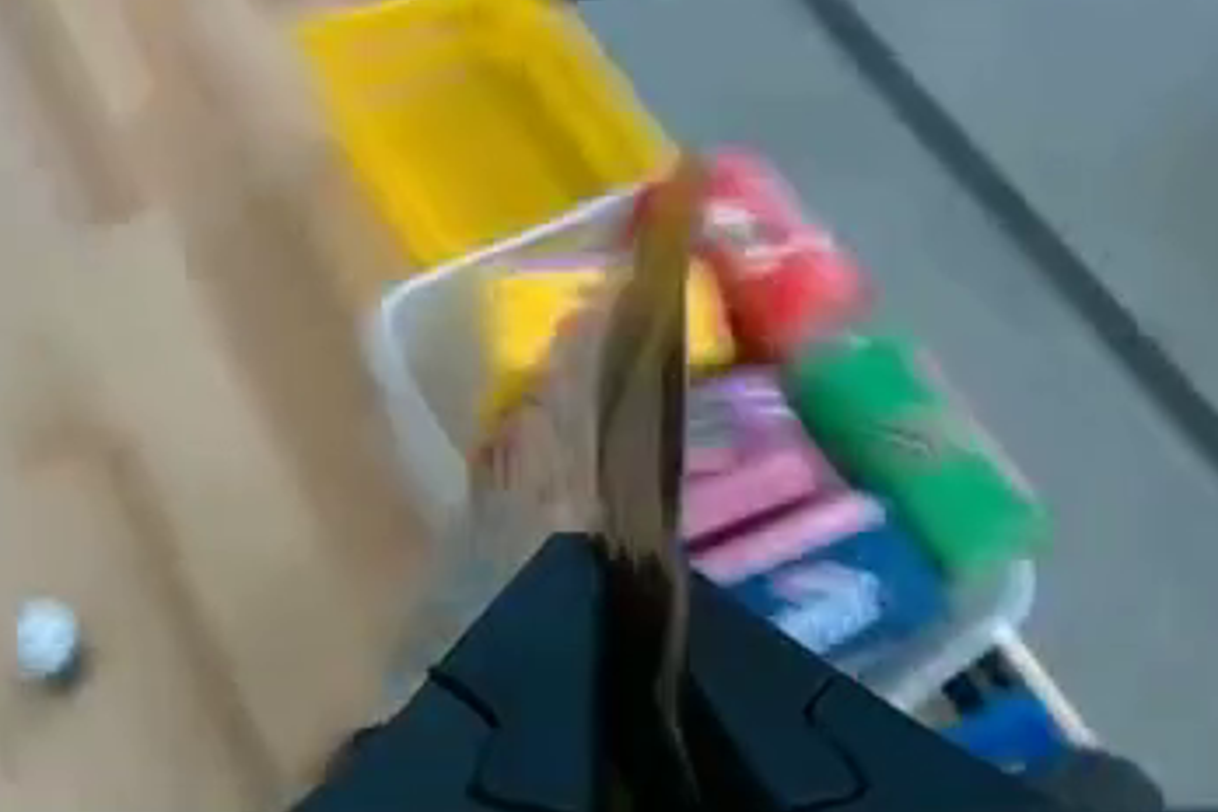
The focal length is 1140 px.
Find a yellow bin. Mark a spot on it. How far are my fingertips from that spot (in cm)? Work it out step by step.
Where the fingertips would meet: pixel (626, 592), depth: about 10.9 cm
Yellow bin: pixel (495, 127), depth: about 51.1 cm
Ahead = object depth - fingertip depth = 51.1 - 10.9 = 40.2 cm
Right of the fingertips: about -2.0 cm
Down from the fingertips: about -14.0 cm
Distance = sqrt(ahead^2 + right^2 + down^2) = sqrt(40.2^2 + (-2.0)^2 + (-14.0)^2) = 42.6 cm
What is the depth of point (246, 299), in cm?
46.2
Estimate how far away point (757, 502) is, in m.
0.303
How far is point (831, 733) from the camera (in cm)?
6.7
